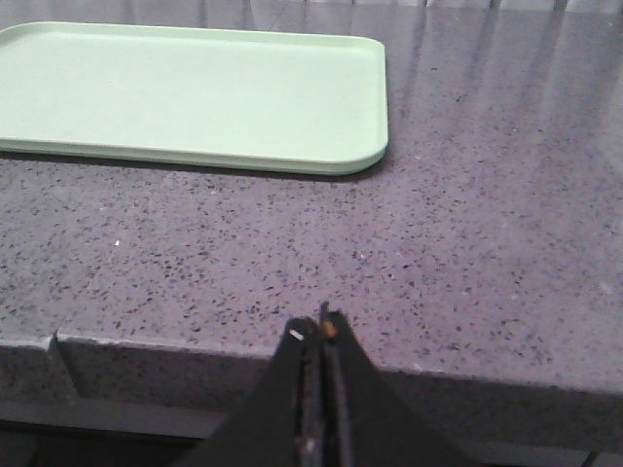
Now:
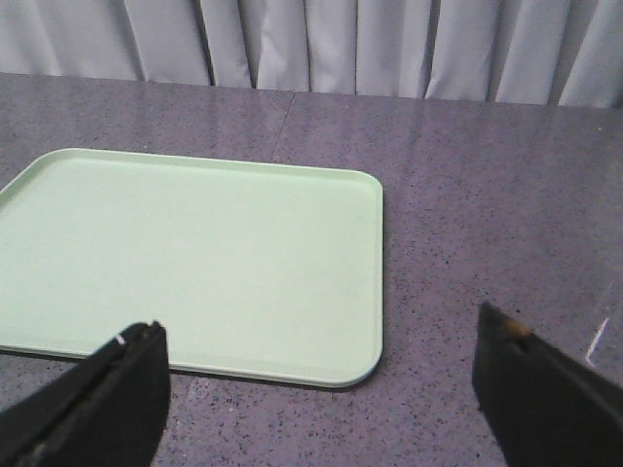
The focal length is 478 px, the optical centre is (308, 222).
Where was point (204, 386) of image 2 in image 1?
[183, 177]
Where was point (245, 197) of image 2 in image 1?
[234, 56]
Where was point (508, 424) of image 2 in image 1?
on the gripper
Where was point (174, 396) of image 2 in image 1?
[147, 183]
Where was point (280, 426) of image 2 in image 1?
[271, 205]
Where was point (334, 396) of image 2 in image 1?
[333, 185]
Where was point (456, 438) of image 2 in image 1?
[477, 213]
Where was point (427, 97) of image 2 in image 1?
[429, 5]
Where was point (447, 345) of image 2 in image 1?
[462, 152]
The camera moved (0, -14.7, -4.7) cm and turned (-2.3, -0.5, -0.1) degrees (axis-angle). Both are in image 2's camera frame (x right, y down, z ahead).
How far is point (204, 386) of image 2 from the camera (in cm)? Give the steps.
In image 1: (183, 177)
Lens distortion: small
With the camera's turn undone = (183, 177) rotated by (2.3, 0.5, 0.1) degrees = (187, 157)
Parallax in y = 157 − 386 = -229 px
Pixels from centre = 157 − 222 = -65 px
Depth = (focal length × move down − pixels from centre × move ahead) / parallax = (478 × (-14.7) − (-65) × (-4.7)) / (-229) = (-7026.6 − 305.5) / (-229) = -7332.1 / (-229) = 32.0 cm
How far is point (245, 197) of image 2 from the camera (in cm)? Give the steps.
In image 1: (234, 56)
Lens distortion: small
With the camera's turn undone = (234, 56) rotated by (2.3, 0.5, 0.1) degrees = (238, 34)
Parallax in y = 34 − 197 = -163 px
Pixels from centre = 34 − 222 = -188 px
Depth = (focal length × move down − pixels from centre × move ahead) / parallax = (478 × (-14.7) − (-188) × (-4.7)) / (-163) = (-7026.6 − 883.6) / (-163) = -7910.2 / (-163) = 48.5 cm
